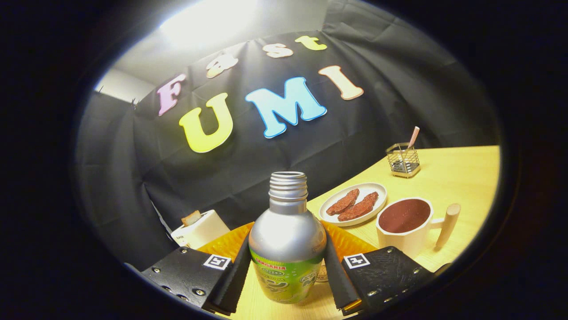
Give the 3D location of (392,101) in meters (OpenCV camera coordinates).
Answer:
(0.742, -0.525, 0.744)

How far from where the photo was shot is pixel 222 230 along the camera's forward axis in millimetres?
421

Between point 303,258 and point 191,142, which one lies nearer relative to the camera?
point 303,258

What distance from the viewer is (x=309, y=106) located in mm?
686

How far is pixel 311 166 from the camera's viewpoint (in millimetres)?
675

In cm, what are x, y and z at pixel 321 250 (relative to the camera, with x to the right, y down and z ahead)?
(2.5, 7.5, 9.3)

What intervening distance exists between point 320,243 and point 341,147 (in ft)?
2.185

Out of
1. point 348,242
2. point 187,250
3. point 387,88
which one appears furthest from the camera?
point 387,88

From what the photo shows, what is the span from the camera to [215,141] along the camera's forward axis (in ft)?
2.098

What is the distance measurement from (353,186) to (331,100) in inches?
21.51

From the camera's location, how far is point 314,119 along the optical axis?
685 millimetres

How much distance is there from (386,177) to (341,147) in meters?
0.289

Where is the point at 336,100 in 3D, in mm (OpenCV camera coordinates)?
(263, -413, 704)

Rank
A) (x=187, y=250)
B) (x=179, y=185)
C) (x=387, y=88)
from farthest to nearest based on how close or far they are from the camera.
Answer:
(x=387, y=88) → (x=179, y=185) → (x=187, y=250)

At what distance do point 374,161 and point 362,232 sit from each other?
1.894 ft

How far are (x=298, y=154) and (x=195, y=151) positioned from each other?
517 mm

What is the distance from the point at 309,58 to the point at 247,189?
1.005 metres

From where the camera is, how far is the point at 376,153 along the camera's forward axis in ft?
2.351

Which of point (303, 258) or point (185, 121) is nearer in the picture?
point (303, 258)

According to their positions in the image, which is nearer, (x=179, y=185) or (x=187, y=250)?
(x=187, y=250)

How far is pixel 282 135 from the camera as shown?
2.192 ft

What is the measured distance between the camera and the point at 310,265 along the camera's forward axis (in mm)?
87

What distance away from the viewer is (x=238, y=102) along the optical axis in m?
0.656
